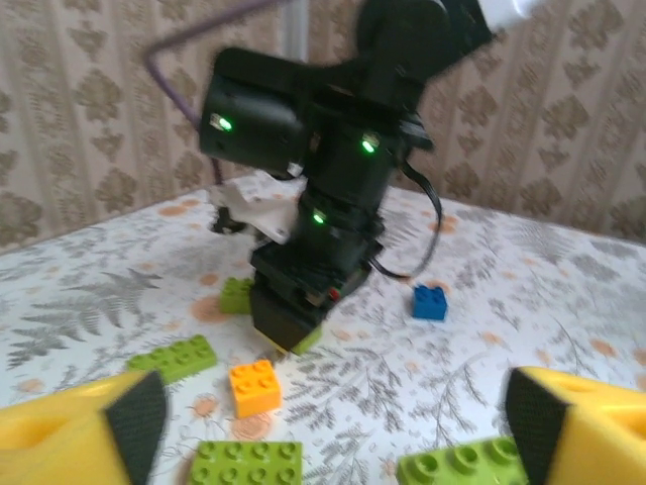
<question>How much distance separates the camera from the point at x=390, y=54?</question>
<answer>I'd say 7.7 inches.</answer>
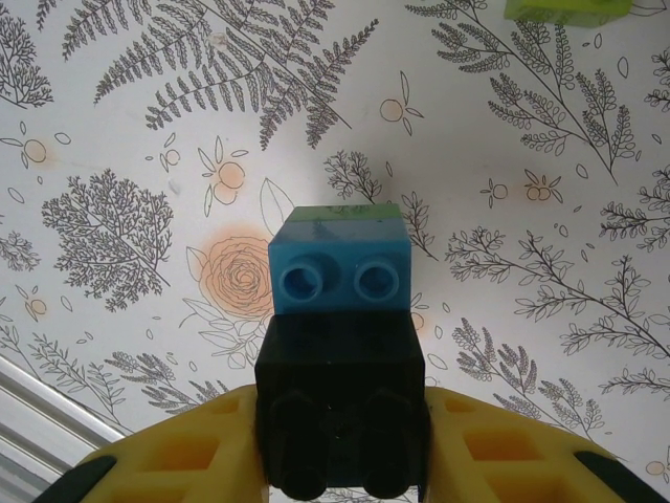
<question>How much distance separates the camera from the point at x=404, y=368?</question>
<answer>I'd say 2.9 inches.</answer>
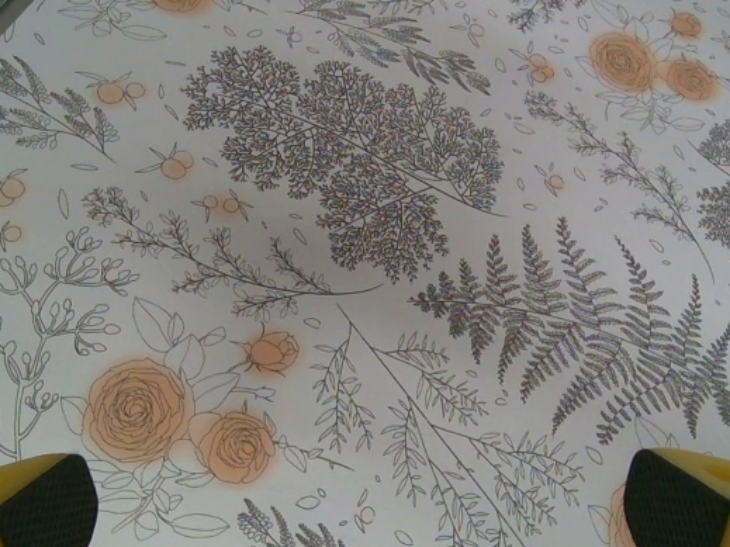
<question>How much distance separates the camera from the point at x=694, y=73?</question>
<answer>I'd say 12.5 inches.</answer>
